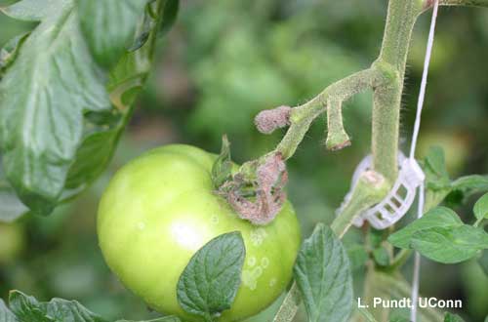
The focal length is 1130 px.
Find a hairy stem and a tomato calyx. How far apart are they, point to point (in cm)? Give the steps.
Hairy stem: pixel (320, 105), depth: about 38.0 cm
Tomato calyx: pixel (252, 185), depth: about 40.1 cm
Difference in the image plane: about 3.6 cm
Depth difference = 40.1 - 38.0 = 2.1 cm
Distance = sqrt(difference in the image plane^2 + depth difference^2) = sqrt(3.6^2 + 2.1^2) = 4.2 cm
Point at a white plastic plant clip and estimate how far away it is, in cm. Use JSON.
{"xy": [394, 195], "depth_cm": 41.3}
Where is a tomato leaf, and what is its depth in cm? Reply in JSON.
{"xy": [426, 223], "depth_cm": 37.1}
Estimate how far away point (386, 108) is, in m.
0.390
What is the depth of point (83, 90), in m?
0.350
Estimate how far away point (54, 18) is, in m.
0.361
